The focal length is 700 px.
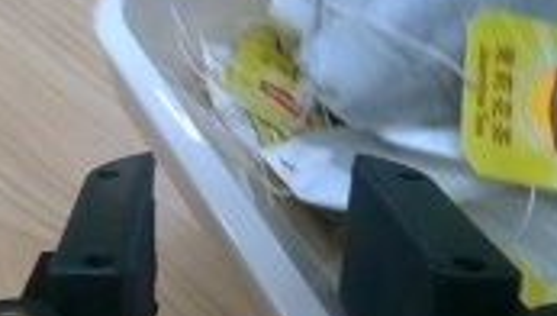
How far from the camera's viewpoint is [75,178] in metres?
0.183

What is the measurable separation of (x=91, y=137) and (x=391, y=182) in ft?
0.386

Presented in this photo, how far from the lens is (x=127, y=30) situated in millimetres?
136

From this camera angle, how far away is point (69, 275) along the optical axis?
2.77 inches

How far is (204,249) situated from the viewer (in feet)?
0.565

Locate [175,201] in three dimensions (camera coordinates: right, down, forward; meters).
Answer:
(-0.027, 0.011, 0.180)

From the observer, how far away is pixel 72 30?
0.713 feet

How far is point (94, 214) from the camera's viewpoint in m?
0.084

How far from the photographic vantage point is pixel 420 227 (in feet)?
0.273

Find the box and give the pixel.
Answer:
(259, 233)

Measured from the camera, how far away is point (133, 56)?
133mm

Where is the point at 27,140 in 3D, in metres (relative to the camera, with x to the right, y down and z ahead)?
(-0.071, -0.005, 0.190)
